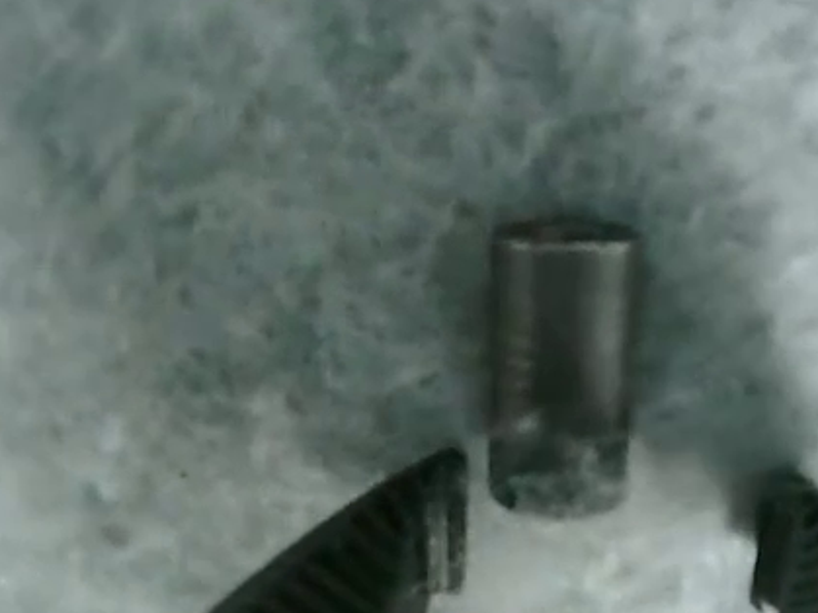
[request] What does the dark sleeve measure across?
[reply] ~1.8cm
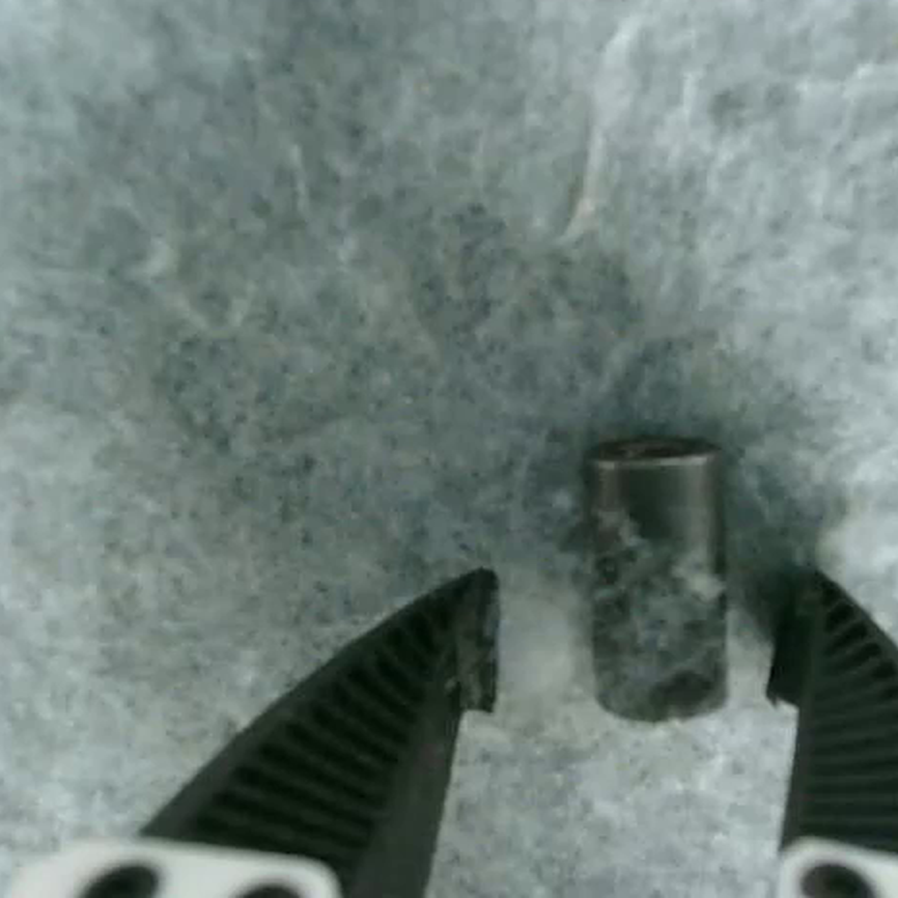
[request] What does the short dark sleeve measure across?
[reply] ~1.7cm
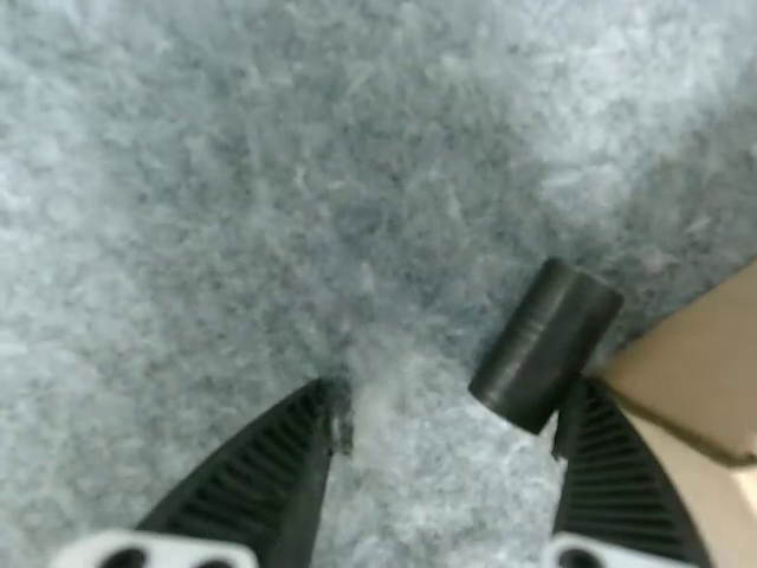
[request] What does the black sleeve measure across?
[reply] ~1.8cm
